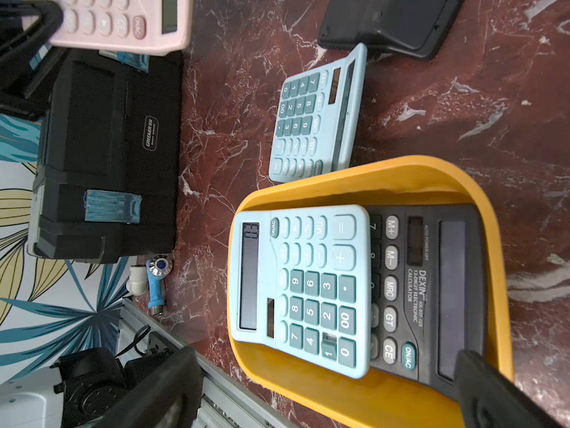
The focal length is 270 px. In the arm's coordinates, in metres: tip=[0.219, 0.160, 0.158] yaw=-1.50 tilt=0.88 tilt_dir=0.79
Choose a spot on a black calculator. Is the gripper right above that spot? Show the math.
Black calculator: pixel (424, 285)
Going straight down, the gripper lands at: (433, 312)
Gap right in the picture ≈ -0.005 m
Gap up in the picture ≈ 0.016 m
Picture right, in the arm's axes = (cos(yaw), sin(yaw)) = (cos(-1.50), sin(-1.50)) = (0.071, -0.997)
Picture up, in the arm's axes = (-sin(yaw), cos(yaw)) = (0.997, 0.071)
Move = gap right × picture right + gap up × picture up = -0.005 × (0.071, -0.997) + 0.016 × (0.997, 0.071) = (0.016, 0.006) m
Target = tip + move = (0.219, 0.160) + (0.016, 0.006) = (0.235, 0.166) m
Distance to move = √(0.016² + 0.006²) = 0.017 m
Lined up (within 0.02 m)? 0.017 < 0.02, so yes
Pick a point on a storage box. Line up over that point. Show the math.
Storage box: pixel (363, 173)
Going straight down, the gripper lands at: (433, 312)
Gap right in the picture ≈ -0.033 m
Gap up in the picture ≈ 0.089 m
Picture right, in the arm's axes = (cos(yaw), sin(yaw)) = (cos(-1.50), sin(-1.50)) = (0.071, -0.997)
Picture up, in the arm's axes = (-sin(yaw), cos(yaw)) = (0.997, 0.071)
Move = gap right × picture right + gap up × picture up = -0.033 × (0.071, -0.997) + 0.089 × (0.997, 0.071) = (0.086, 0.039) m
Target = tip + move = (0.219, 0.160) + (0.086, 0.039) = (0.305, 0.199) m
Distance to move = √(0.086² + 0.039²) = 0.094 m
Lined up before the move (within 0.02 m)? 0.094 ≥ 0.02, so no
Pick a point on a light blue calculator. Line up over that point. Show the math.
Light blue calculator: pixel (303, 285)
Going straight down, the gripper lands at: (433, 312)
Gap right in the picture ≈ -0.101 m
Gap up in the picture ≈ 0.011 m
Picture right, in the arm's axes = (cos(yaw), sin(yaw)) = (cos(-1.50), sin(-1.50)) = (0.071, -0.997)
Picture up, in the arm's axes = (-sin(yaw), cos(yaw)) = (0.997, 0.071)
Move = gap right × picture right + gap up × picture up = -0.101 × (0.071, -0.997) + 0.011 × (0.997, 0.071) = (0.004, 0.101) m
Target = tip + move = (0.219, 0.160) + (0.004, 0.101) = (0.223, 0.261) m
Distance to move = √(0.004² + 0.101²) = 0.101 m
Lined up before the move (within 0.02 m)? 0.101 ≥ 0.02, so no
